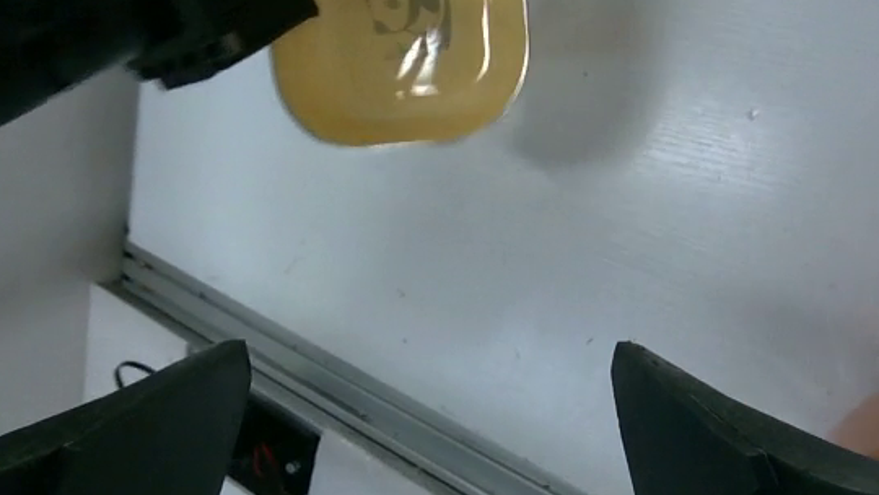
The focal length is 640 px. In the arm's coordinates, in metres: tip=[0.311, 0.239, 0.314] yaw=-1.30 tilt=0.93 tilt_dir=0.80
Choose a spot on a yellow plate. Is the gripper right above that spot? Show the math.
Yellow plate: at (414, 49)
Going straight down, the gripper lands at: (715, 265)
Gap right in the image ≈ -0.141 m
Gap up in the image ≈ 0.124 m
Image right, in the arm's axes = (cos(yaw), sin(yaw)) = (cos(-1.30), sin(-1.30)) = (0.267, -0.964)
Image up, in the arm's axes = (-sin(yaw), cos(yaw)) = (0.964, 0.267)
Move = gap right × image right + gap up × image up = -0.141 × (0.267, -0.964) + 0.124 × (0.964, 0.267) = (0.082, 0.169) m
Target = tip + move = (0.311, 0.239) + (0.082, 0.169) = (0.393, 0.408) m
Distance to move = √(0.082² + 0.169²) = 0.188 m
Lined up (within 0.02 m)? 0.188 ≥ 0.02, so no
